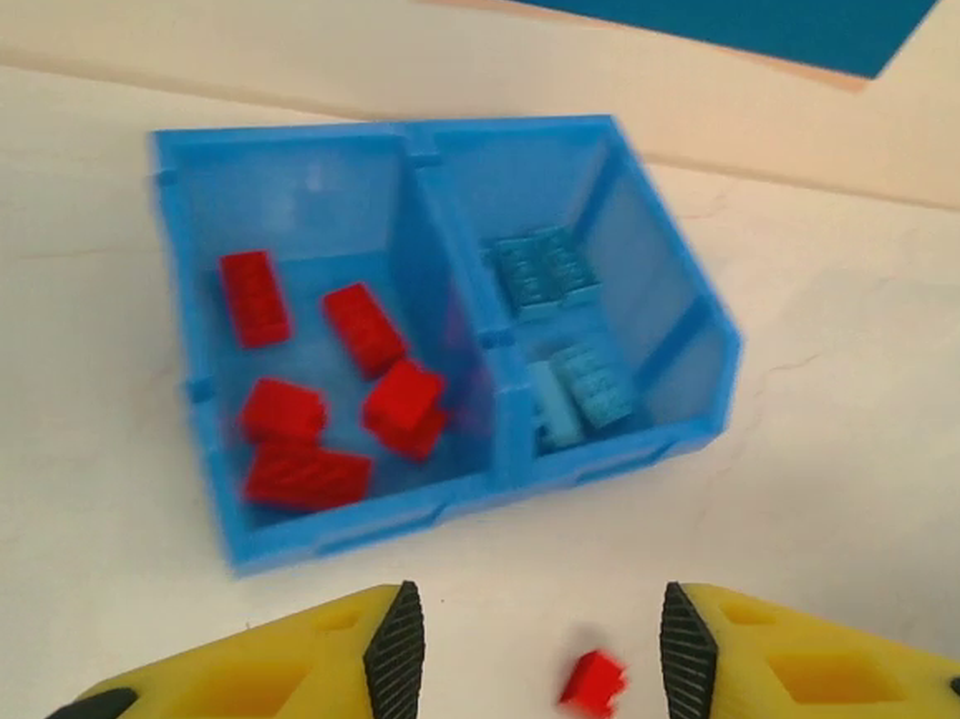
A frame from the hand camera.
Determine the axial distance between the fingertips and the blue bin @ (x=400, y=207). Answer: 0.377 m.
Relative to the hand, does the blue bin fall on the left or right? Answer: Left.
